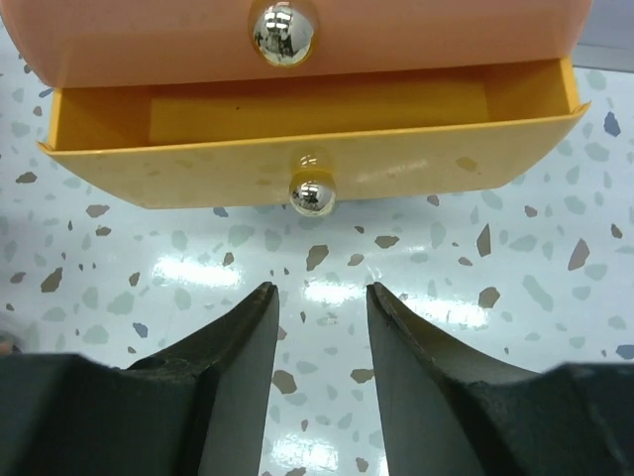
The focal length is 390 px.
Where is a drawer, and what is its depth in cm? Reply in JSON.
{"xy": [454, 129], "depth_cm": 15.2}
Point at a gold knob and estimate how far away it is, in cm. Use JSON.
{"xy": [282, 32], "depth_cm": 12.2}
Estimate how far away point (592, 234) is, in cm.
31.0
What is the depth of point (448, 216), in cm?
32.0
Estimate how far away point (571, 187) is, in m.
0.32
